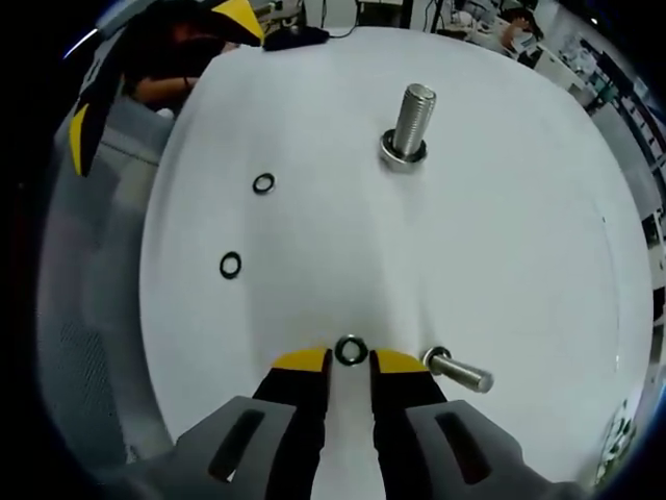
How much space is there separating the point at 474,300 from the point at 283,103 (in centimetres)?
24.2

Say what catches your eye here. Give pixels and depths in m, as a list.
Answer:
- table (500,239): 0.137 m
- small bolt (456,371): 0.083 m
- large bolt (410,124): 0.113 m

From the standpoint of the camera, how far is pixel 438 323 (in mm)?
124

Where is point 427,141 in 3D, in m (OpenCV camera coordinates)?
(0.074, -0.097, 0.162)

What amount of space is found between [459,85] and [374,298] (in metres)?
0.286

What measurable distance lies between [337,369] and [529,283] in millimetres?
157

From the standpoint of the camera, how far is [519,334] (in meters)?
0.117

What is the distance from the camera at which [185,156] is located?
0.171m

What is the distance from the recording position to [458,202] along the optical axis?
5.73 inches

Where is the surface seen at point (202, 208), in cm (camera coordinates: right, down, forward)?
(-11.2, -3.7, 15.2)

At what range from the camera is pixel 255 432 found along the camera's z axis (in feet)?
0.139

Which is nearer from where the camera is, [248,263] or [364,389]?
[364,389]

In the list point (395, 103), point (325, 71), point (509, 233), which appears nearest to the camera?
point (509, 233)

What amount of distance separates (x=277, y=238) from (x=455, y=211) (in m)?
0.127

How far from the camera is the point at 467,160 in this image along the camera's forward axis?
0.513 feet

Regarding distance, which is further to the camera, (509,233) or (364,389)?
(509,233)

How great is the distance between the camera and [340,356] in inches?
4.76

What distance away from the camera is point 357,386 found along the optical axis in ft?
0.379
